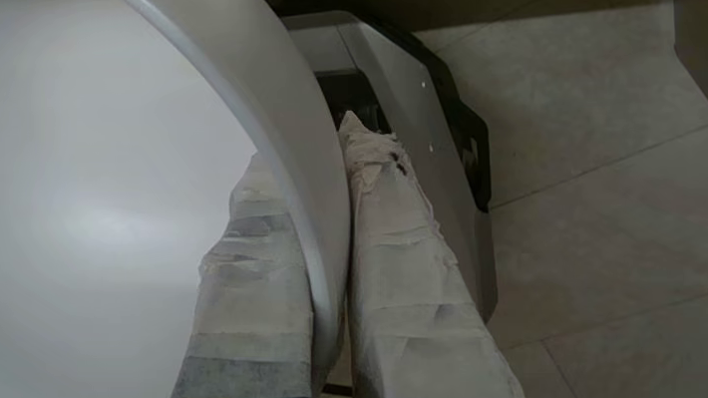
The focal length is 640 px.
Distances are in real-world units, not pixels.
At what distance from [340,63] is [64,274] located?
0.83 meters

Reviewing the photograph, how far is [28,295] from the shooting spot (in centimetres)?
18.4

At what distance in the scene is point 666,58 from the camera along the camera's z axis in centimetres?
113.3

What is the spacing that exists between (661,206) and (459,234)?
1.523ft

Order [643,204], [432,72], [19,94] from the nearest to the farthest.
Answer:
[19,94] → [432,72] → [643,204]

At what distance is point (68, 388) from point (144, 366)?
0.075 ft

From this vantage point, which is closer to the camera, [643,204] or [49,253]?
[49,253]

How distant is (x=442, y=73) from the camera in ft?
3.32

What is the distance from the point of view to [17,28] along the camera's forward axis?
0.536 feet

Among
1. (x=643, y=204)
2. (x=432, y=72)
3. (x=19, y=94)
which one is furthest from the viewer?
(x=643, y=204)

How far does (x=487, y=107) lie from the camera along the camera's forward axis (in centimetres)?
122.5

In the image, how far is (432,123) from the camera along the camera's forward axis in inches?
39.95

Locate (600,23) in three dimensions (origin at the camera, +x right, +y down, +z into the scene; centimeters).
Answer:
(40.5, -29.3, 112.1)

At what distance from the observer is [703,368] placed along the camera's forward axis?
1432 mm

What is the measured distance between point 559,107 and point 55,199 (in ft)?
3.70

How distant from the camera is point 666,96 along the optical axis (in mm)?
1163

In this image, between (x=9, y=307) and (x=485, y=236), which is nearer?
(x=9, y=307)

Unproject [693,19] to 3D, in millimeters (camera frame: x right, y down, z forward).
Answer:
(459, -246, 934)

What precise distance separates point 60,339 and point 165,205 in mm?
51

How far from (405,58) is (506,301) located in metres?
0.69

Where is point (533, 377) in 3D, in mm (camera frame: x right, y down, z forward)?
(402, 407, 1534)

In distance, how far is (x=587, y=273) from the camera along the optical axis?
137.1 cm

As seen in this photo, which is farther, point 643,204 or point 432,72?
point 643,204
